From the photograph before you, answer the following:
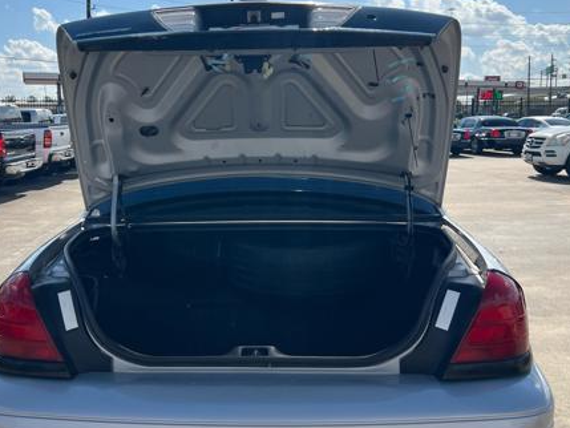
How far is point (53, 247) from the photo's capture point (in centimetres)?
259

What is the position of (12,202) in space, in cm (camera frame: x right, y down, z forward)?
(-520, -22, 1212)

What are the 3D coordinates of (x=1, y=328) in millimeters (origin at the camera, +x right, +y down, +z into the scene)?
(-976, 396, 2195)

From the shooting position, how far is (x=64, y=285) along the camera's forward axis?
226cm

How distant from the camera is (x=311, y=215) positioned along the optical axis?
3.10 meters

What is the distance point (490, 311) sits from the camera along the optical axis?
2.20m

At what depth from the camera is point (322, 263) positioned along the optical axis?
3.25m

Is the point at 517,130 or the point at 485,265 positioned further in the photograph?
the point at 517,130

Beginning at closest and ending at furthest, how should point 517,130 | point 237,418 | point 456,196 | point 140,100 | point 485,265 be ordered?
point 237,418 < point 485,265 < point 140,100 < point 456,196 < point 517,130

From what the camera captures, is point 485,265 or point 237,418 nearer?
point 237,418

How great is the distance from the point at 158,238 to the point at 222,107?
0.73 m

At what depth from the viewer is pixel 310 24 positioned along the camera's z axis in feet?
7.20

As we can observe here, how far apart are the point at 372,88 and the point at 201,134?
0.80 m

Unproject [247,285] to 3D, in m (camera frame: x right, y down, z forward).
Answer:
(-0.19, 0.36, 3.26)

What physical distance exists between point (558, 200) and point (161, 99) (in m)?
11.0

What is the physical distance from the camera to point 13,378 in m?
2.09

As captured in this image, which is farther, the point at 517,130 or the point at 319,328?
the point at 517,130

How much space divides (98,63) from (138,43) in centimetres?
54

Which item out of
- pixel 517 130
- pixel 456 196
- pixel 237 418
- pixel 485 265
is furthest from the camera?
pixel 517 130

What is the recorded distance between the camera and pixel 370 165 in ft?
10.0

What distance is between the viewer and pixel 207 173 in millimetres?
3019

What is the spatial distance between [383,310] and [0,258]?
18.2ft

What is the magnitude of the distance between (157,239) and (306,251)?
0.74 meters
